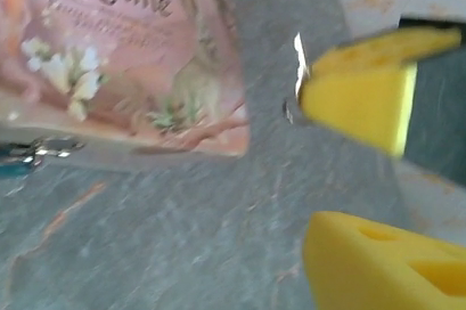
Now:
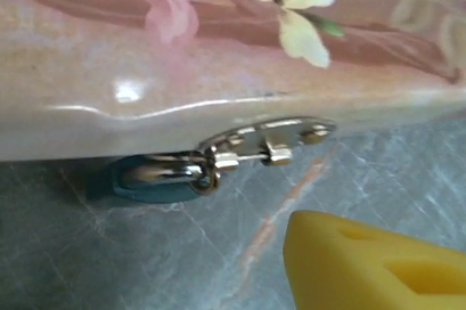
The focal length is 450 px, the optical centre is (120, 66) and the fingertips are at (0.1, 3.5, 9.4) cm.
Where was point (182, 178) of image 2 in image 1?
[21, 163]
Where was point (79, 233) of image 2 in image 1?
out of view
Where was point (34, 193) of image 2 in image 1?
out of view
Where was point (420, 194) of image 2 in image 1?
[155, 212]
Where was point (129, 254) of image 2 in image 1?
out of view
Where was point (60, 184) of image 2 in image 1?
out of view
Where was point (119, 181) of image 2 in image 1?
out of view
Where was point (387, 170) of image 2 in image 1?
[139, 195]
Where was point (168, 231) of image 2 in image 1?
[4, 207]
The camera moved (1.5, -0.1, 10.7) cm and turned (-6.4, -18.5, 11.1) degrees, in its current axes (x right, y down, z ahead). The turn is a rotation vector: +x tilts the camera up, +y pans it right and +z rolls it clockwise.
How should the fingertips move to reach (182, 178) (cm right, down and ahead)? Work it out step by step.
Same point in image 1: (21, 163)
Lens distortion: small
Without the rotation = (21, 163) rotated by (6.4, 18.5, -11.1) degrees = (183, 113)
Disparity in y = 113 − 178 = -65 px
Pixels from centre = 113 − 66 = 47 px
Depth = (focal length × move down − pixels from centre × move ahead) ÷ disparity = (450 × (-0.1) − 47 × 10.7) ÷ (-65) = (-45 − 502.9) ÷ (-65) = -547.9 ÷ (-65) = 8.4 cm
Right of the camera = (x − centre x) × depth ÷ focal length = (182 − 120) × 8.4 ÷ 450 = 1.2 cm
Down from the camera = (y − centre y) × depth ÷ focal length = (178 − 66) × 8.4 ÷ 450 = 2.1 cm
Offset = (right, down, depth) − fingertips = (1.2, 2.1, 8.4) − (0.1, 3.5, 9.4) = (1.1, -1.4, -1.0) cm
Between the fingers? maybe
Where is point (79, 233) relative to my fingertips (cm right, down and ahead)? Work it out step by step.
Same point in image 1: out of view, so can't triangulate
Estimated depth ≈ 12.7 cm
Right of the camera = (x − centre x) × depth ÷ focal length = (79 − 120) × 12.7 ÷ 450 = -1.2 cm
Down from the camera = (y − centre y) × depth ÷ focal length = (233 − 66) × 12.7 ÷ 450 = 4.7 cm
Offset = (right, down, depth) − fingertips = (-1.2, 4.7, 12.7) − (0.1, 3.5, 9.4) = (-1.3, 1.2, 3.3) cm
Between the fingers? no
